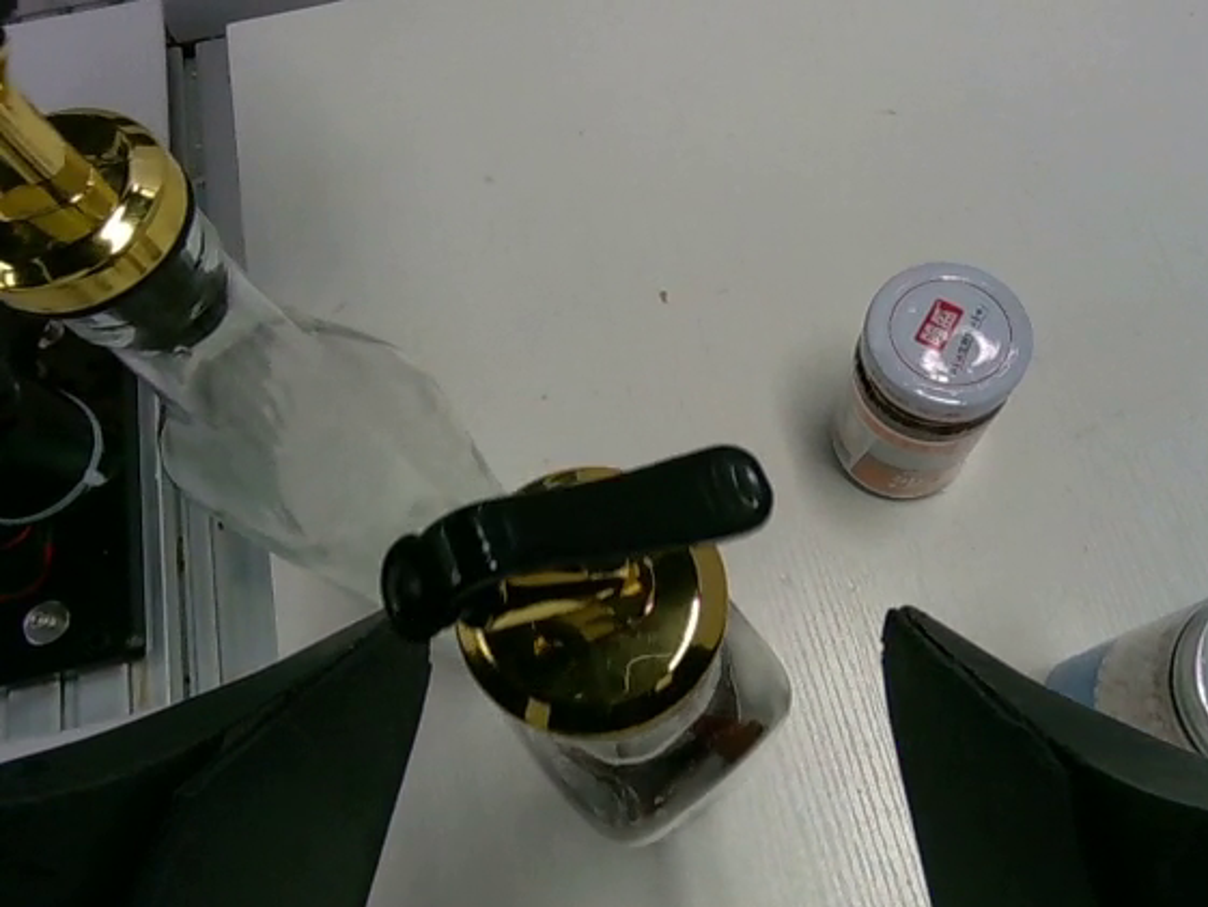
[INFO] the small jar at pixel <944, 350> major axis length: 10.2cm
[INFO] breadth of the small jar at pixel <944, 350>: 6.0cm
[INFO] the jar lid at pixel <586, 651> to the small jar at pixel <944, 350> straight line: 23.5cm
